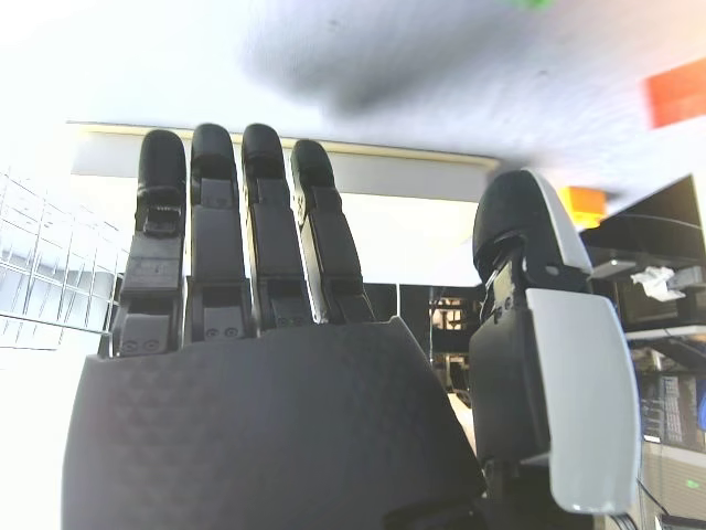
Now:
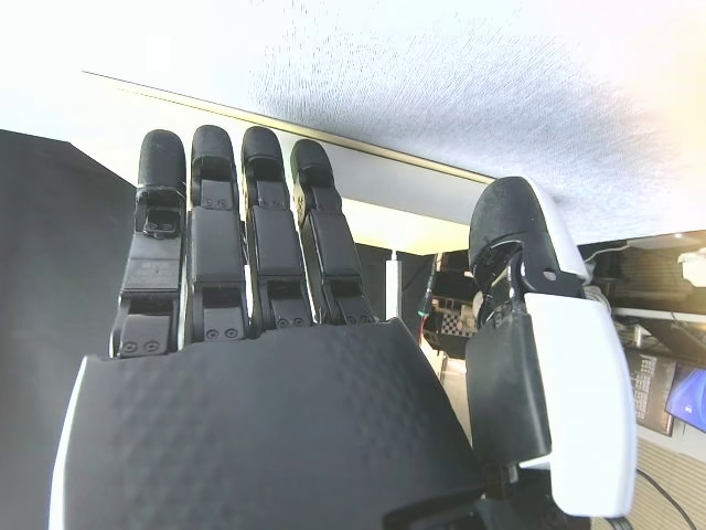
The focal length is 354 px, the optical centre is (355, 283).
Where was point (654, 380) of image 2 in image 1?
[681, 399]
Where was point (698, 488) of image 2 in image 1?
out of view
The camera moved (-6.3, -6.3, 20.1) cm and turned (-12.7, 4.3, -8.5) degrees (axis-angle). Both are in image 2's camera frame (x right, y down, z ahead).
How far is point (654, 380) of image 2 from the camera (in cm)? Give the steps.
Same point in image 1: (681, 399)
Lens distortion: too large to triangulate
Estimated depth ≈ 154.8 cm
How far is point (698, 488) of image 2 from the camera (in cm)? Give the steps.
Same point in image 1: out of view, so can't triangulate
Estimated depth ≈ 135.2 cm
